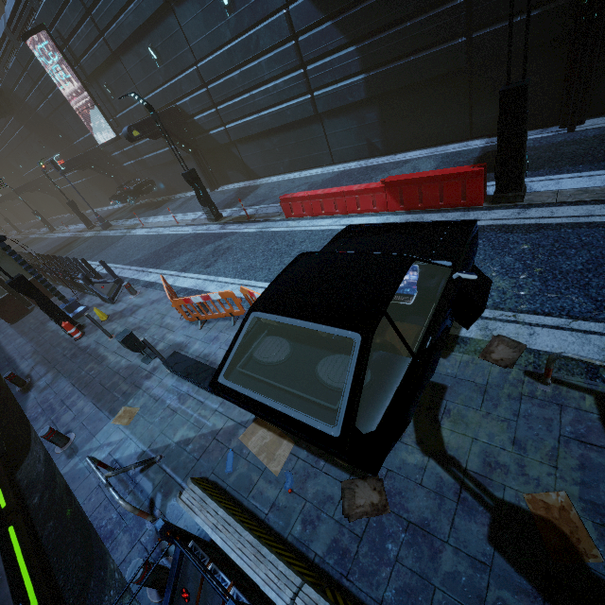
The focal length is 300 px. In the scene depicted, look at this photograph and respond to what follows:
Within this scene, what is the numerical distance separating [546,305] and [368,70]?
433 inches

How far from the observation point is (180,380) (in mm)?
6891

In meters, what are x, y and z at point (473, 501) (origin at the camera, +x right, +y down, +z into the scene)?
(1.95, 2.28, 3.46)

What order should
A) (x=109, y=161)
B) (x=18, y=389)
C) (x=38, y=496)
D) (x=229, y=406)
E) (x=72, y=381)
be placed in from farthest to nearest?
1. (x=109, y=161)
2. (x=18, y=389)
3. (x=72, y=381)
4. (x=38, y=496)
5. (x=229, y=406)

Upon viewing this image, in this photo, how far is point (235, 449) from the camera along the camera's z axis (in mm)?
5059

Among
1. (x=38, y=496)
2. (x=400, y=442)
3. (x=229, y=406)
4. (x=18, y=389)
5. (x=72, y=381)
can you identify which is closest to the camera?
(x=400, y=442)

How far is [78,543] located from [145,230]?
660 inches

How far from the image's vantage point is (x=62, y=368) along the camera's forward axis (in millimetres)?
9297

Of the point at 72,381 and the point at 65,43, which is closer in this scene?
the point at 72,381

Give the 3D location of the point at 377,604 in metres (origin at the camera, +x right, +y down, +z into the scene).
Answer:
(0.78, 3.12, 3.12)

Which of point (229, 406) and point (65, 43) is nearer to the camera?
point (229, 406)

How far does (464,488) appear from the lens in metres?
3.58

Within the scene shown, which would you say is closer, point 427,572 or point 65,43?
point 427,572

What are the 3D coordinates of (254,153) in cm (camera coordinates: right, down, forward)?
(-269, -837, 1702)

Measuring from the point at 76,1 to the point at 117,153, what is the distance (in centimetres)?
943

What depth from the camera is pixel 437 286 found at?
3.73 metres

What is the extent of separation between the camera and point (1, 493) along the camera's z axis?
7484mm

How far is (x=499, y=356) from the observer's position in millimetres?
4605

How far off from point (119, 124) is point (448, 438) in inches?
1065

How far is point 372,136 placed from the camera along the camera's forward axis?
42.5 feet

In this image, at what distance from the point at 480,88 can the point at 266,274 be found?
9455mm

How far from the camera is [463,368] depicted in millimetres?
4695

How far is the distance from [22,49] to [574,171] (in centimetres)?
3347
